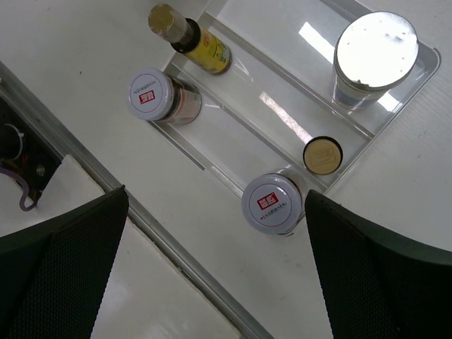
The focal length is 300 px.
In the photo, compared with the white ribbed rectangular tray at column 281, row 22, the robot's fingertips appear lower.
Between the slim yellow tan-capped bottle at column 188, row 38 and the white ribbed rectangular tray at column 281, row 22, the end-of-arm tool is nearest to the slim yellow tan-capped bottle.
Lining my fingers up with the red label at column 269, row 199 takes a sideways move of 2 inches right.
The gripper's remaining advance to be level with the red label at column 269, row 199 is 3 inches.
